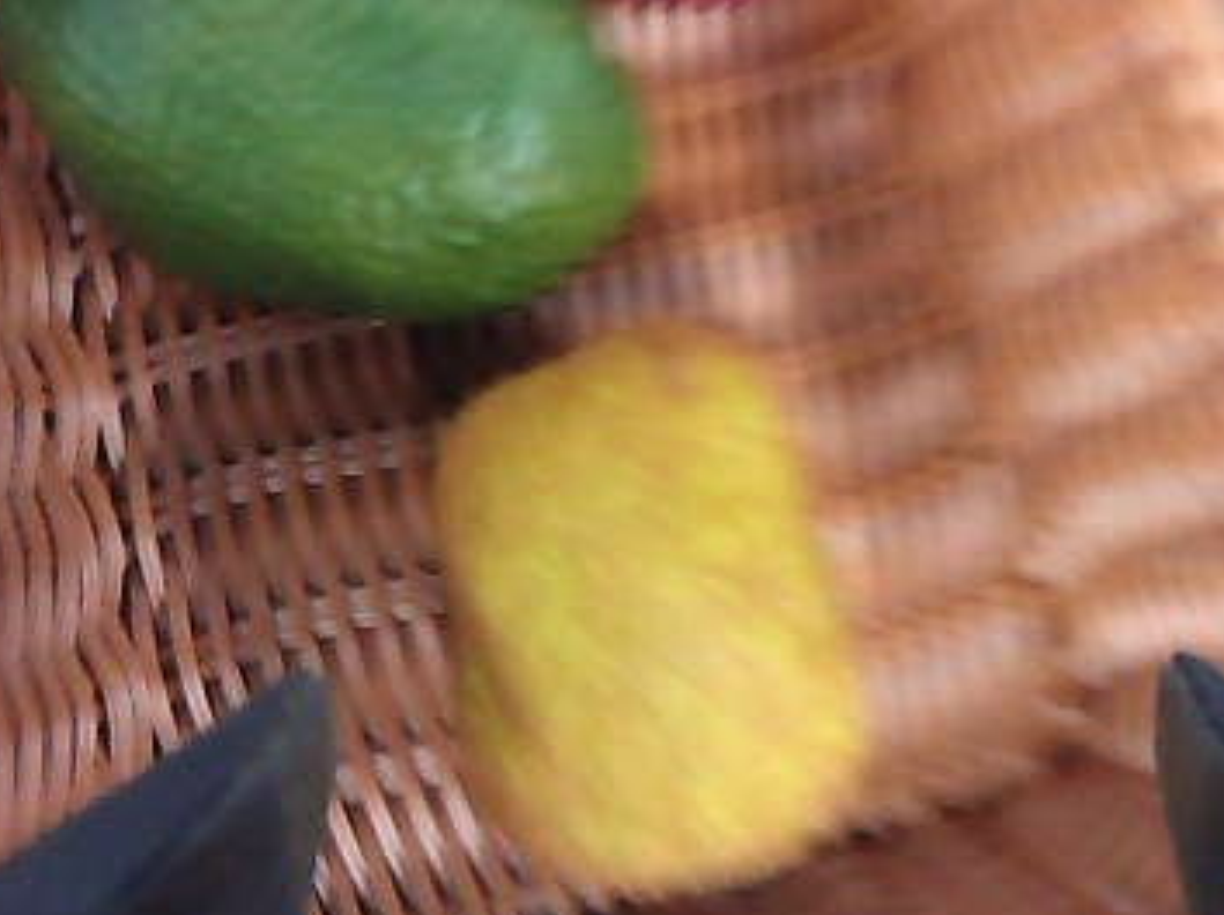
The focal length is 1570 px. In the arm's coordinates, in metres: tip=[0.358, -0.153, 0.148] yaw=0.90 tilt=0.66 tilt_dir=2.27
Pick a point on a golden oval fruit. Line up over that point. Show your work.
Golden oval fruit: pixel (646, 608)
Where the gripper would land: (677, 737)
Offset right in the image ≈ -0.004 m
Offset up in the image ≈ 0.015 m
Image right, in the arm's axes = (cos(yaw), sin(yaw)) = (cos(0.90), sin(0.90)) = (0.622, 0.783)
Image up, in the arm's axes = (-sin(yaw), cos(yaw)) = (-0.783, 0.622)
Move = offset right × image right + offset up × image up = -0.004 × (0.622, 0.783) + 0.015 × (-0.783, 0.622) = (-0.014, 0.006) m
Goal = tip + move = (0.358, -0.153) + (-0.014, 0.006) = (0.344, -0.147) m
Distance to move = √((-0.014)² + 0.006²) = 0.015 m
Lined up before moving (within 0.02 m)? 0.015 < 0.02, so yes
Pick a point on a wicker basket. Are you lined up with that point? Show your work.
Wicker basket: pixel (1007, 296)
Where the gripper would land: (677, 737)
Offset right in the image ≈ 0.054 m
Offset up in the image ≈ 0.066 m
Image right, in the arm's axes = (cos(yaw), sin(yaw)) = (cos(0.90), sin(0.90)) = (0.622, 0.783)
Image up, in the arm's axes = (-sin(yaw), cos(yaw)) = (-0.783, 0.622)
Move = offset right × image right + offset up × image up = 0.054 × (0.622, 0.783) + 0.066 × (-0.783, 0.622) = (-0.018, 0.083) m
Goal = tip + move = (0.358, -0.153) + (-0.018, 0.083) = (0.340, -0.070) m
Distance to move = √((-0.018)² + 0.083²) = 0.085 m
Lined up (within 0.02 m)? 0.085 ≥ 0.02, so no
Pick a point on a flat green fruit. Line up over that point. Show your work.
Flat green fruit: pixel (313, 88)
Where the gripper would land: (677, 737)
Offset right in the image ≈ -0.045 m
Offset up in the image ≈ 0.076 m
Image right, in the arm's axes = (cos(yaw), sin(yaw)) = (cos(0.90), sin(0.90)) = (0.622, 0.783)
Image up, in the arm's axes = (-sin(yaw), cos(yaw)) = (-0.783, 0.622)
Move = offset right × image right + offset up × image up = -0.045 × (0.622, 0.783) + 0.076 × (-0.783, 0.622) = (-0.087, 0.012) m
Goal = tip + move = (0.358, -0.153) + (-0.087, 0.012) = (0.271, -0.141) m
Distance to move = √((-0.087)² + 0.012²) = 0.088 m
Lined up before moving (within 0.02 m)? 0.088 ≥ 0.02, so no
